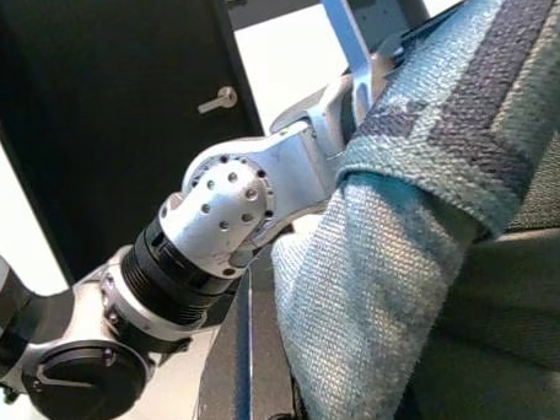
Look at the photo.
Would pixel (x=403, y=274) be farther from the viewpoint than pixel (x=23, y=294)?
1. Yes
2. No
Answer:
2. No
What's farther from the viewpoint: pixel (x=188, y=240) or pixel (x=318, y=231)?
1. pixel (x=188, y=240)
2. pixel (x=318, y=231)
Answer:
1. pixel (x=188, y=240)
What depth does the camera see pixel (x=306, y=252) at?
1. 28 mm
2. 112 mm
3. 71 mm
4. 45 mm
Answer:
3. 71 mm
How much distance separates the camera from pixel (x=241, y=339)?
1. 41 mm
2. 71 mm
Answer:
2. 71 mm
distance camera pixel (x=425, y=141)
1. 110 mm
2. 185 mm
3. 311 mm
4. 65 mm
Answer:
4. 65 mm
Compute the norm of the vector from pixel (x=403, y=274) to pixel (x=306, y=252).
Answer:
14 mm.
